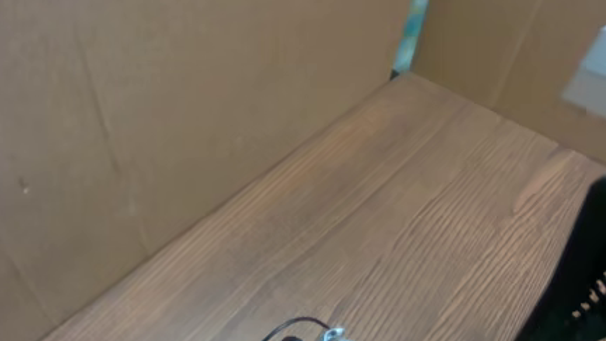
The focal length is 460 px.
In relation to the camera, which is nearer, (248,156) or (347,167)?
(248,156)

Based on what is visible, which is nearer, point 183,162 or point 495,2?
point 183,162

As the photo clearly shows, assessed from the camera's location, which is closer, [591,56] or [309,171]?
[591,56]

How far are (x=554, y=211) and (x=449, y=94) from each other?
0.37 meters

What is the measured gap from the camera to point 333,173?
0.83 meters

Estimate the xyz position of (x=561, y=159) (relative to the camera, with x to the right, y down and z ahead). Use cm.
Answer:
(52.5, -2.3, 90.6)

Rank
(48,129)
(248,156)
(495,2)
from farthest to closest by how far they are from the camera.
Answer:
(495,2) → (248,156) → (48,129)

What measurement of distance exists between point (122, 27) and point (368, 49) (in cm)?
54.4

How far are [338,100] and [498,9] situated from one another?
36.2cm

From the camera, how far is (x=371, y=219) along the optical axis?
0.76m

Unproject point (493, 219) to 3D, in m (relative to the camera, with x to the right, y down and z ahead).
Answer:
(0.331, 0.086, 0.777)

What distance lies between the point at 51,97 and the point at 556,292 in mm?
455

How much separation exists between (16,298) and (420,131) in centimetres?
74.5

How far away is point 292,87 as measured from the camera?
764 millimetres

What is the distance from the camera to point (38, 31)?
0.41 m

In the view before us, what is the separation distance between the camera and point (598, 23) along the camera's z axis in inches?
31.29

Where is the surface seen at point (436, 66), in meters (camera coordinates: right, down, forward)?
(0.311, -0.239, 1.062)

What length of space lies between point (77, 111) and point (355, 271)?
0.43 metres

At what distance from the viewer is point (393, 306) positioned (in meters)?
0.64

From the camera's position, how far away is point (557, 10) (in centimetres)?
82.9

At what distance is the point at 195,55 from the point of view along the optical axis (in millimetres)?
567

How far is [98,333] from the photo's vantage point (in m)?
0.59

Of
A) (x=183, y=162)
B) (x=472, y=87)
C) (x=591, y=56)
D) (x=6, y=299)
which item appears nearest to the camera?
(x=591, y=56)
